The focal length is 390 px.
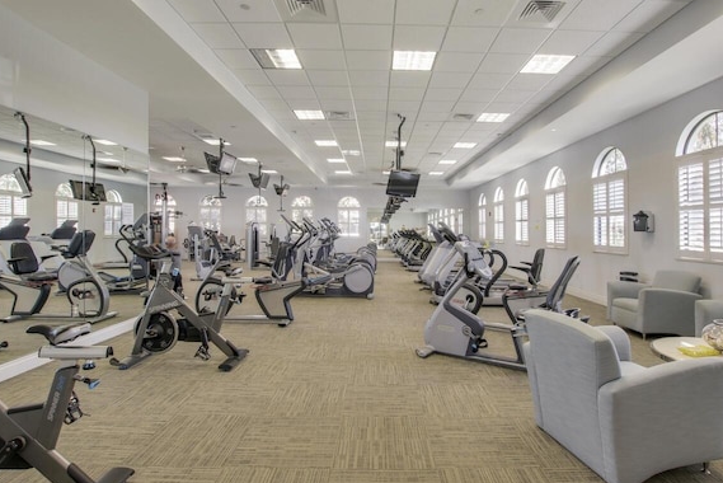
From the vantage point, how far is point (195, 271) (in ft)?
39.8

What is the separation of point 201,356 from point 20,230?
236cm

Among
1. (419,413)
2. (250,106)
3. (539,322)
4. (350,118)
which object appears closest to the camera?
(539,322)

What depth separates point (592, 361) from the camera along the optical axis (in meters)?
2.02

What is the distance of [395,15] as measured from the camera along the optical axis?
12.9 ft

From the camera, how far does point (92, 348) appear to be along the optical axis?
74.3 inches

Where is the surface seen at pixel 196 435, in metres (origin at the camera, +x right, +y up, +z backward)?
(-1.10, -1.30, -2.71)

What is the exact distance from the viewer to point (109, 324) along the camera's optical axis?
5326mm

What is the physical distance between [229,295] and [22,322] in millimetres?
3091

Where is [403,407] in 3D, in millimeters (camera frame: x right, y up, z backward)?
(331, -1279, -3055)

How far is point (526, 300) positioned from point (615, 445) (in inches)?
132

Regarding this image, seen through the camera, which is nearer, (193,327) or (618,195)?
(193,327)

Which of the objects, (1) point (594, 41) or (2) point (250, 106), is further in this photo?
(2) point (250, 106)

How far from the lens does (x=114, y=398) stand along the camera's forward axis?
3.29 m

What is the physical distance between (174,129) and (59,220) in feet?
12.6

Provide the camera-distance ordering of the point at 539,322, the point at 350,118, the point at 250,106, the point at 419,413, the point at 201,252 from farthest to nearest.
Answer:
the point at 201,252 → the point at 350,118 → the point at 250,106 → the point at 419,413 → the point at 539,322

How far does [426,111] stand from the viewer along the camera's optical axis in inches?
279

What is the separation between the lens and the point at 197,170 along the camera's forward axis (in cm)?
990

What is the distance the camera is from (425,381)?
354 centimetres

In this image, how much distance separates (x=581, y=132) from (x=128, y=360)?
7.86 meters

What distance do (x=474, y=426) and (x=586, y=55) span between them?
4.62 metres

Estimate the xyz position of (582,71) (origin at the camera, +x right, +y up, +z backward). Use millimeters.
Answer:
(3083, 2362, -5262)

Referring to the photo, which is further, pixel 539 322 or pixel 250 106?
pixel 250 106
